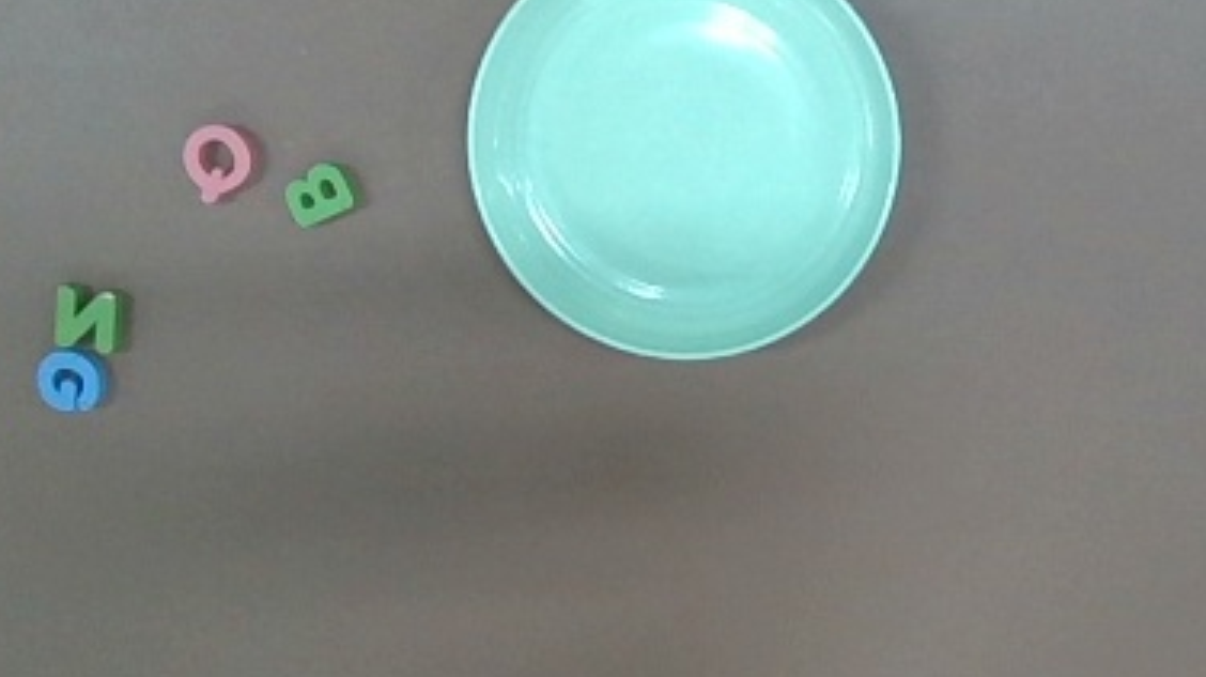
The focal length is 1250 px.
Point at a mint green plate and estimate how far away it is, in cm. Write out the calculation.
Position in the image: (681, 107)
Edges: (469, 142), (899, 142)
Size in the image = 899 − 469 = 430 px
Actual size ≈ 19.7 cm
Depth = focal length × actual size / size in the image = 1250 × 19.7 / 430 = 57.3 cm
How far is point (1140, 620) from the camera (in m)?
0.633
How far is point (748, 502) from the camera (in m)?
0.626
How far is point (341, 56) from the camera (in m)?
0.590
